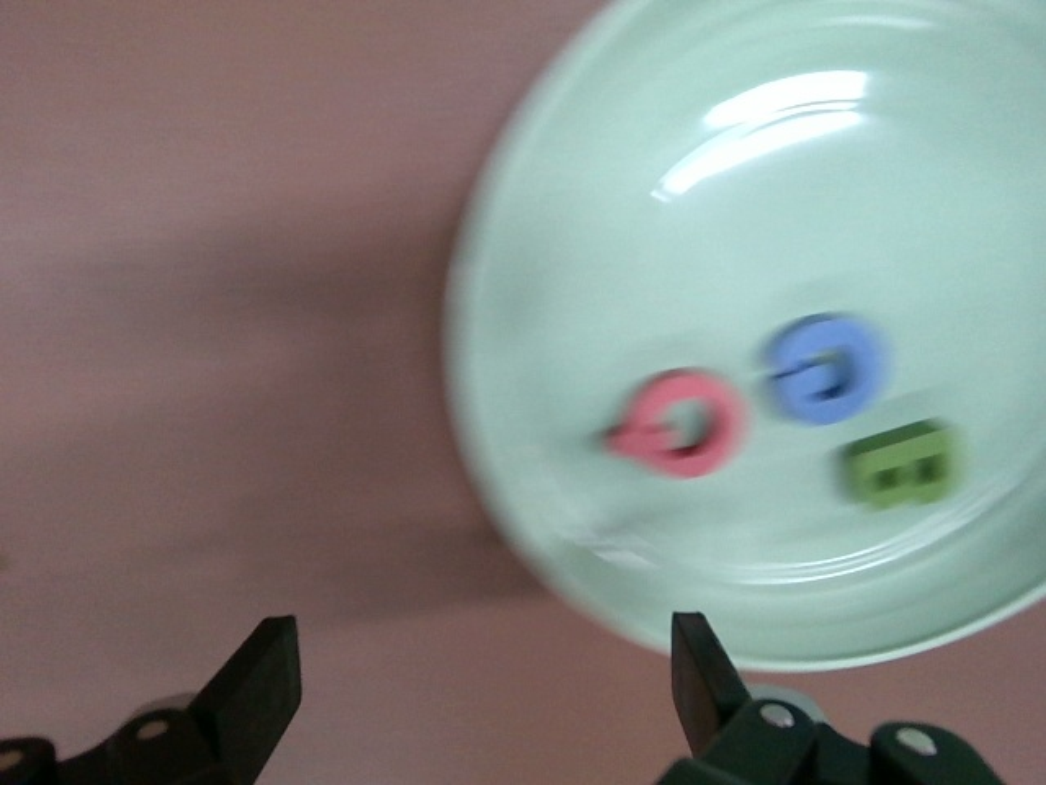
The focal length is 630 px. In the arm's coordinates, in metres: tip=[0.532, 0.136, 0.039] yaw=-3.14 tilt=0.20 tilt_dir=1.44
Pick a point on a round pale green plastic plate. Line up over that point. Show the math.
Round pale green plastic plate: pixel (728, 170)
Going straight down, the gripper lands at: (495, 539)
Error right in the picture ≈ 0.063 m
Error up in the picture ≈ 0.112 m
Picture right, in the arm's axes = (cos(yaw), sin(yaw)) = (cos(-3.14), sin(-3.14)) = (-1.000, -0.002)
Picture up, in the arm's axes = (-sin(yaw), cos(yaw)) = (0.002, -1.000)
Move = error right × picture right + error up × picture up = 0.063 × (-1.000, -0.002) + 0.112 × (0.002, -1.000) = (-0.063, -0.112) m
New position = tip + move = (0.532, 0.136) + (-0.063, -0.112) = (0.469, 0.024) m
Distance to move = √((-0.063)² + (-0.112)²) = 0.129 m
Lined up already (within 0.02 m)? 0.129 ≥ 0.02, so no
